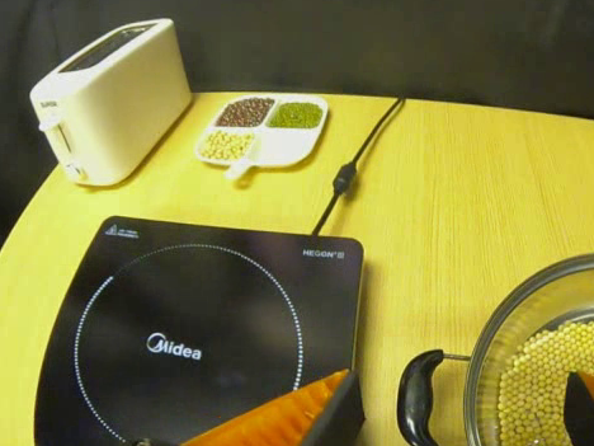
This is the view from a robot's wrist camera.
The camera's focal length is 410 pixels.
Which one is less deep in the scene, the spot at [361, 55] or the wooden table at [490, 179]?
In this photo, of the spot at [361, 55] and the wooden table at [490, 179], the one closer to the camera is the wooden table at [490, 179].

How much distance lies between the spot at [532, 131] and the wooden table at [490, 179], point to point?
The distance of the spot at [532, 131] from the wooden table at [490, 179] is about 13.7 centimetres.

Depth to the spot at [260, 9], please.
The distance between the lens and the spot at [260, 9] is 48.1 centimetres.

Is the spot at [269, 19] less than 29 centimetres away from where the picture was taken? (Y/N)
N

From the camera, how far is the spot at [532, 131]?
The distance between the lens and the spot at [532, 131] is 46.5 centimetres.

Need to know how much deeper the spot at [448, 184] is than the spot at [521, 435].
In this image, the spot at [448, 184] is behind the spot at [521, 435] by roughly 20.9 centimetres.

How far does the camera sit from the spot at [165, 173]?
The spot at [165, 173] lies at roughly 50.3 centimetres from the camera.

